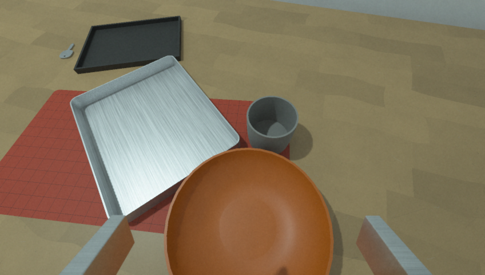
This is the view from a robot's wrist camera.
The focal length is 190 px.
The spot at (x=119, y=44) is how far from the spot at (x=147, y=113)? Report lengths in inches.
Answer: 9.0
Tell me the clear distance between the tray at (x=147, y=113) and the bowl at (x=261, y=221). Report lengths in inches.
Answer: 0.5
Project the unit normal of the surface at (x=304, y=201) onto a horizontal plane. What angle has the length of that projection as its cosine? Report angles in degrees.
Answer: 43
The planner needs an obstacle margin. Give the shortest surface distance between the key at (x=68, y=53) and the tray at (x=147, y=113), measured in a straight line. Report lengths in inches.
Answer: 6.6
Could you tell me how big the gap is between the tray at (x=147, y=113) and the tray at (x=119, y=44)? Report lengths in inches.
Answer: 0.5
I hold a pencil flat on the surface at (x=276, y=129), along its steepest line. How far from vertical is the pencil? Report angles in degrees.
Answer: 90
